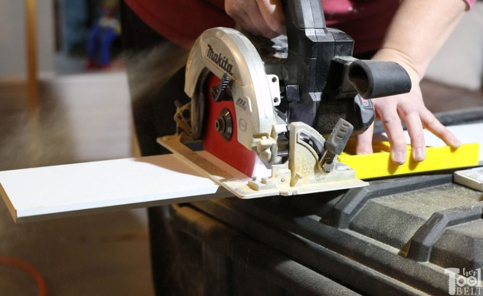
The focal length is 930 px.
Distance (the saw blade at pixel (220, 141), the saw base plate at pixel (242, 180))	0.088 m
